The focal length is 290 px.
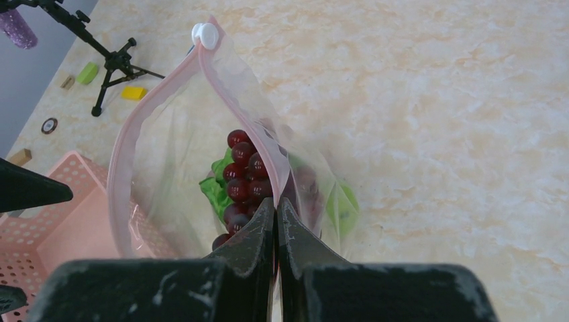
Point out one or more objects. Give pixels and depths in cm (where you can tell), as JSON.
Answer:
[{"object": "white slider", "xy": [205, 35], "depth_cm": 17.4}, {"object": "zipper", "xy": [124, 157]}]

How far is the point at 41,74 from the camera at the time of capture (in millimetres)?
718

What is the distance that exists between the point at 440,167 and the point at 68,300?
1.434ft

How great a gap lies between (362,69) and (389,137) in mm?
133

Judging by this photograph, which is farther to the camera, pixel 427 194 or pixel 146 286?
pixel 427 194

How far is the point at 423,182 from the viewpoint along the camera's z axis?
1.300 feet

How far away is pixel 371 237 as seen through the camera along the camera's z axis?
0.388 meters

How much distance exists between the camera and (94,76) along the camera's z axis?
2.130 ft

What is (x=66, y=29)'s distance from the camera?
75.1cm

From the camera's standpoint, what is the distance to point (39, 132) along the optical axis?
63.2cm

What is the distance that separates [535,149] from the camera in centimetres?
37.5

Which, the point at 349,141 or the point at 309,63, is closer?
the point at 349,141

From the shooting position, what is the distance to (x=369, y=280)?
32 mm

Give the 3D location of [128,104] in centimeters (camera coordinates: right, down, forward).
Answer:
(-32.2, -12.1, 59.3)

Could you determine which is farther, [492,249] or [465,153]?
[465,153]

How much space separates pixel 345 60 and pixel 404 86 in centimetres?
11.1

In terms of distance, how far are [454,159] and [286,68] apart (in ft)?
1.016

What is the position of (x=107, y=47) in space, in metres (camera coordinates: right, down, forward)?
(-0.419, -0.274, 0.679)
